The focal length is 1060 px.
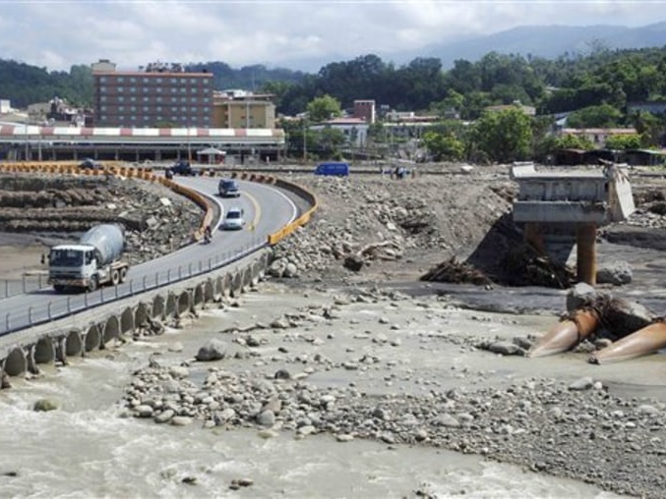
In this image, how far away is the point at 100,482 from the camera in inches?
1056

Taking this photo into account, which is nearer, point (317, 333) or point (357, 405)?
point (357, 405)

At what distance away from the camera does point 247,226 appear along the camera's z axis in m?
71.2

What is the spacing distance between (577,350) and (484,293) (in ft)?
50.9

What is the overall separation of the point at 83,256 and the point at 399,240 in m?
31.9

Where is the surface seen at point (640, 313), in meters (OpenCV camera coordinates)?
(13.22, 2.77, 45.21)

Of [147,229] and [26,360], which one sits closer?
[26,360]

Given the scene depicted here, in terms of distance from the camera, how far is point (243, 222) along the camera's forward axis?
71770 millimetres

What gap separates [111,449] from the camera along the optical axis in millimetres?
29220

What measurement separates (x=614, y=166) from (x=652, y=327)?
26.1 m

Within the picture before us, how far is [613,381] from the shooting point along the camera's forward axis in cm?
3772

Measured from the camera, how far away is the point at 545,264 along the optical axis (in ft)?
210

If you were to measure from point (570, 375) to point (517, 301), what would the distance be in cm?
1837

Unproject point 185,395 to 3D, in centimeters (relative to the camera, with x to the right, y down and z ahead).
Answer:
(-470, 465, 3372)

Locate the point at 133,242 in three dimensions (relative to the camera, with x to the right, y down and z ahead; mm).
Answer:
(-14234, -526, 75498)

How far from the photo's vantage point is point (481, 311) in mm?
53909

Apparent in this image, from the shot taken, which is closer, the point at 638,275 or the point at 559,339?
the point at 559,339

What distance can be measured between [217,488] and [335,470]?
3.23 meters

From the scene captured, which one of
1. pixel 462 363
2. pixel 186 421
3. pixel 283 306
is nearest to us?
pixel 186 421

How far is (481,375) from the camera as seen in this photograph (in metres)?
38.0

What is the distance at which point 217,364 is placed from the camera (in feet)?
129

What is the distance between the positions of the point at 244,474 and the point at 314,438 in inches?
133

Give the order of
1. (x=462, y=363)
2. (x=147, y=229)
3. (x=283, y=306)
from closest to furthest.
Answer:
(x=462, y=363) < (x=283, y=306) < (x=147, y=229)
